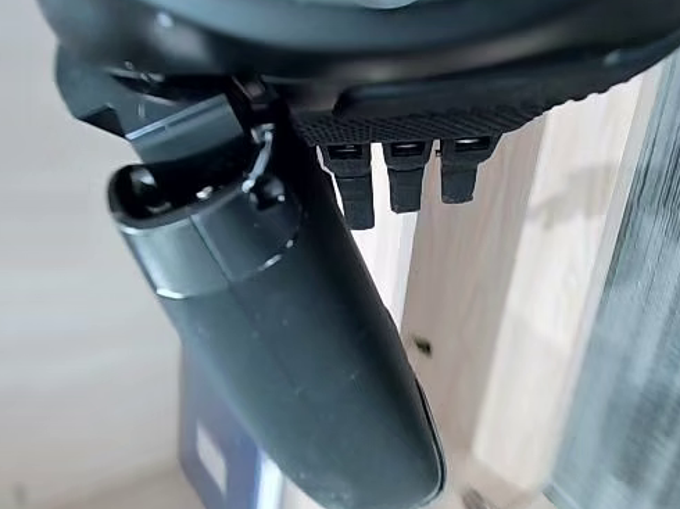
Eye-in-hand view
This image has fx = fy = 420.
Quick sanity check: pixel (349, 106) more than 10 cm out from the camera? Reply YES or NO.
NO

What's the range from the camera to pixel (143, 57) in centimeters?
4.9 cm

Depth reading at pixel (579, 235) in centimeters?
52.2 cm

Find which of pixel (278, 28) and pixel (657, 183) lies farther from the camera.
Pixel (657, 183)

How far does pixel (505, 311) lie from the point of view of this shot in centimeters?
60.0 cm

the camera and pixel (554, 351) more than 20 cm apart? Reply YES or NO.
YES

